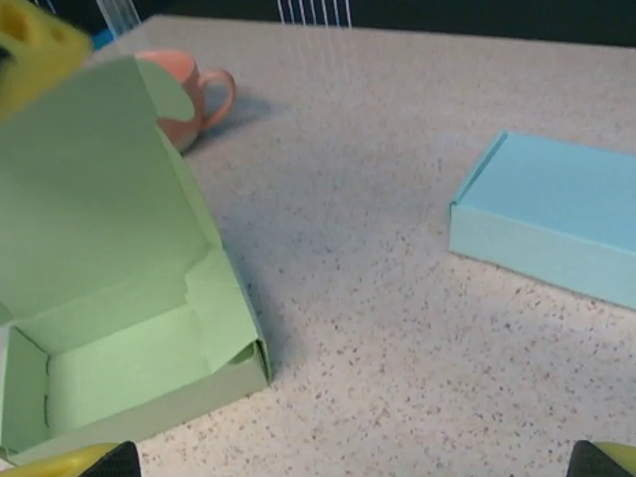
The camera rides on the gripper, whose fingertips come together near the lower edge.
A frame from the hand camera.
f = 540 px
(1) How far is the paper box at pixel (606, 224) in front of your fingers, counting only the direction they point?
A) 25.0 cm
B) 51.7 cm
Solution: A
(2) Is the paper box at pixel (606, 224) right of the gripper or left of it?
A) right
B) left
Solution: A
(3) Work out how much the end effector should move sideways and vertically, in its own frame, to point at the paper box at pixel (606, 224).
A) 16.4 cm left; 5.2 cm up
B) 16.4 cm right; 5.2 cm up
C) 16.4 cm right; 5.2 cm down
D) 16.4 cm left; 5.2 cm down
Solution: C
